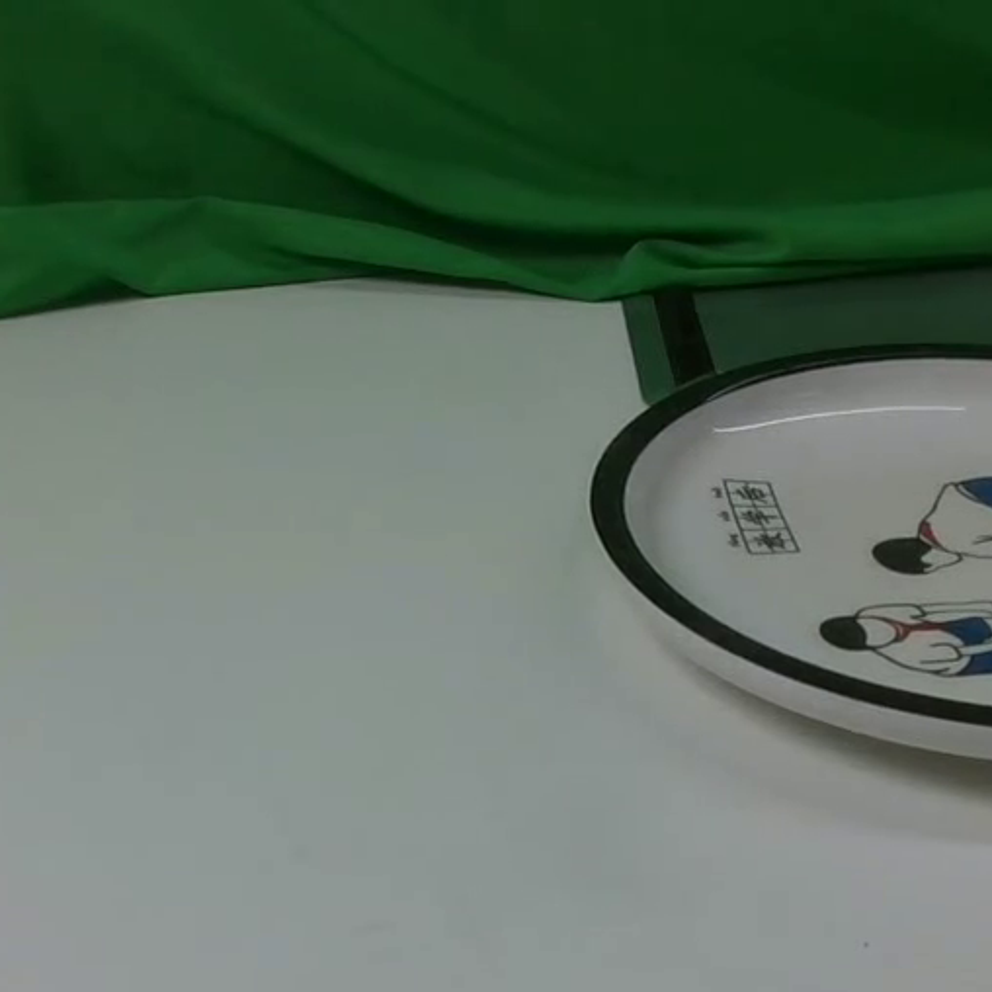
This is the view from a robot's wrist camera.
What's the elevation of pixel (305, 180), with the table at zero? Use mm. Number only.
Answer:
32
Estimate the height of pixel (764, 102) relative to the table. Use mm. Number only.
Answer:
53
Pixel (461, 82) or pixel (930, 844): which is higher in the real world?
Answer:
pixel (461, 82)
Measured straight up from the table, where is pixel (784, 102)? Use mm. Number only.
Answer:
53
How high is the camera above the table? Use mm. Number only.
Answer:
226
